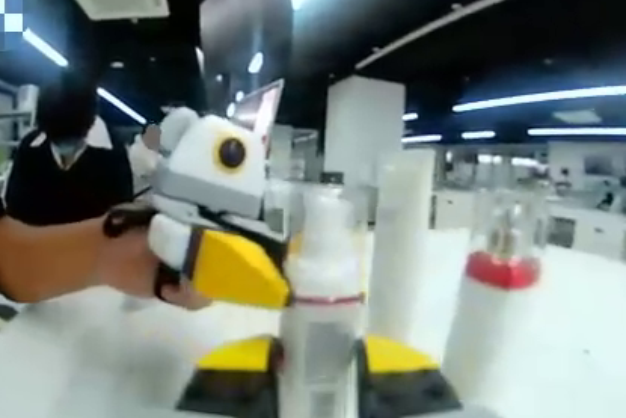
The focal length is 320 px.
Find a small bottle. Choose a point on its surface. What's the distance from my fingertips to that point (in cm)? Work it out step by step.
Where the fingertips would meet: pixel (345, 331), depth ≈ 12.8 cm
Small bottle: pixel (322, 319), depth ≈ 10.5 cm
Ahead = object depth − fingertip depth = 10.5 − 12.8 = -2.3 cm
Right of the fingertips ≈ -1.0 cm
Down from the fingertips ≈ -1.5 cm
Distance = √(ahead² + right² + down²) = √((-2.3)² + (-1.0)² + (-1.5)²) = 2.9 cm
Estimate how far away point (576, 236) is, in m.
1.670
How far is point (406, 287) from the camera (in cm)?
21.9
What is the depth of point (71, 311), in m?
0.271
